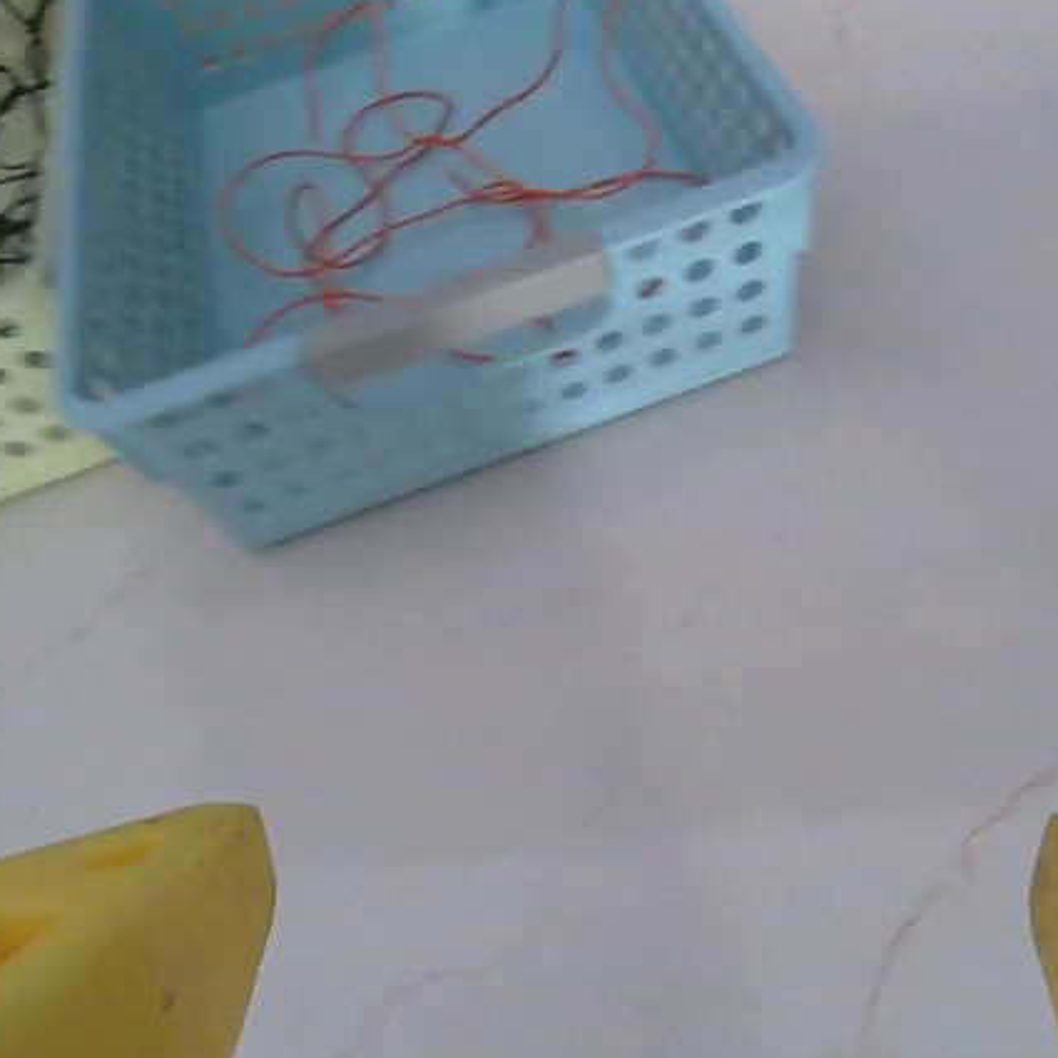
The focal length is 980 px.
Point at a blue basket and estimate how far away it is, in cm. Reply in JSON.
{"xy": [469, 409], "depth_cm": 27.6}
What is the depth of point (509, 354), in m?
0.263
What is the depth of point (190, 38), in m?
0.430
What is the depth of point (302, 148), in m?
0.424
